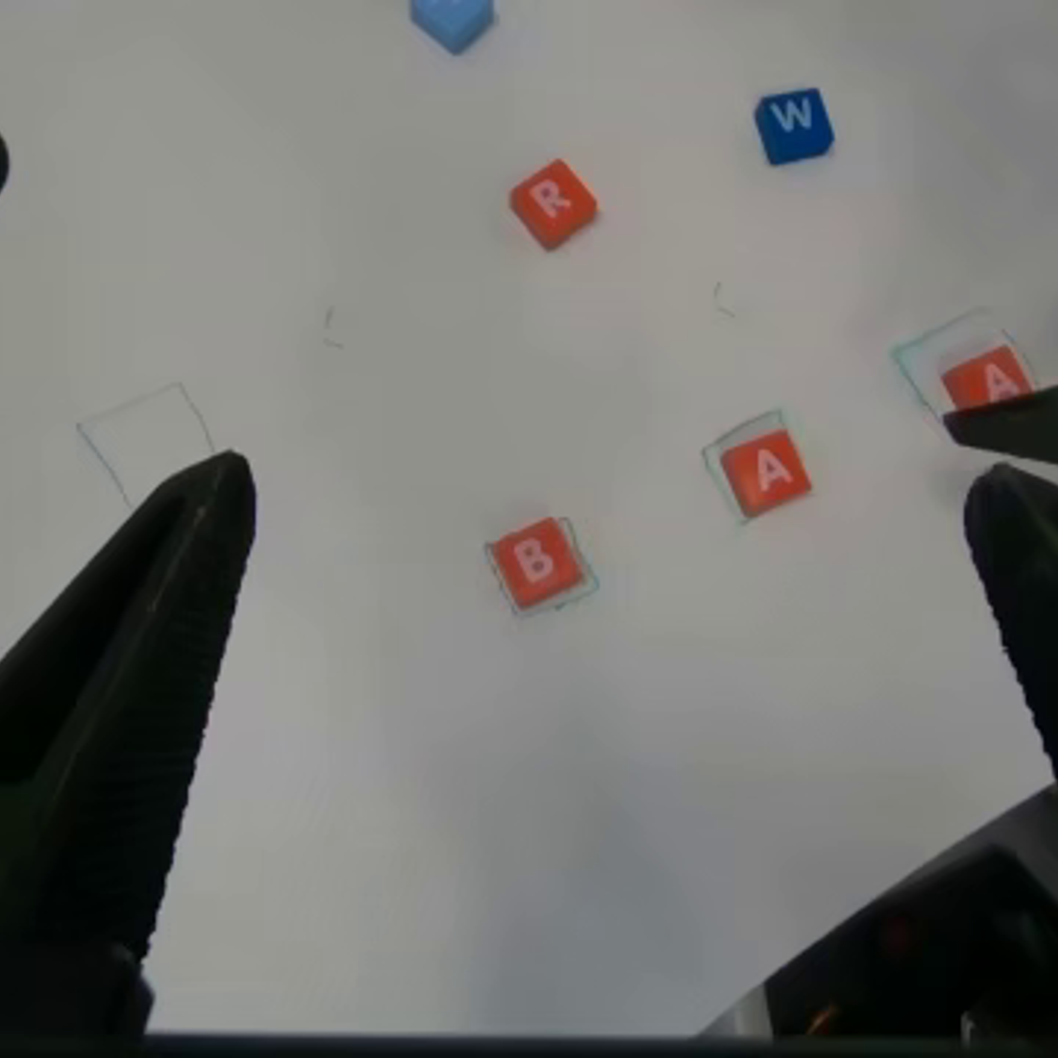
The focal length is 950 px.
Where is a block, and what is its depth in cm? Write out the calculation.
Pixel: (792, 116)
Edge pixels: (759, 134), (827, 117)
Apparent span = √((827 - 759)² + (134 - 117)²) = 70 px
True span ≈ 3.4 cm
Distance = focal length · true span / apparent span = 950 · 3.4 / 70 = 46.1 cm
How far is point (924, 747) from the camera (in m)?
0.420
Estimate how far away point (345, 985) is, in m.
0.385
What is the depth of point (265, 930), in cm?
38.8
